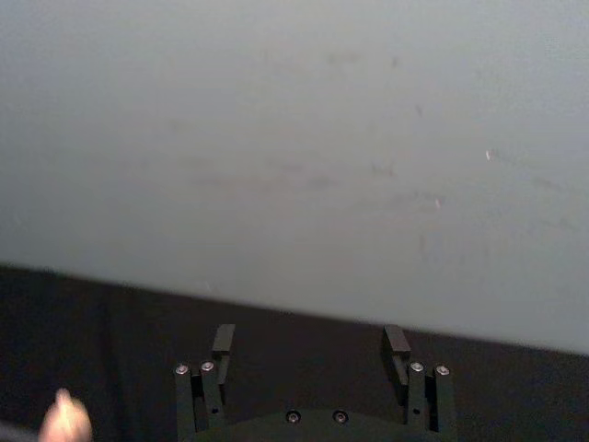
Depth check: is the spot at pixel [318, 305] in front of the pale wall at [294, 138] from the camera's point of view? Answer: nope
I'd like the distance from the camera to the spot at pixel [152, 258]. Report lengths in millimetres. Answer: Roughly 473 mm from the viewpoint.
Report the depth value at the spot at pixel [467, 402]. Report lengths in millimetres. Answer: Roughly 329 mm.
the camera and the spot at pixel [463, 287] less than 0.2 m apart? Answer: nope
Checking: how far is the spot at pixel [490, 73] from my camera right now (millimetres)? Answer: Roughly 302 mm from the viewpoint.
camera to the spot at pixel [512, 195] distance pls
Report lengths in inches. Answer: 13.4 in, roughly.
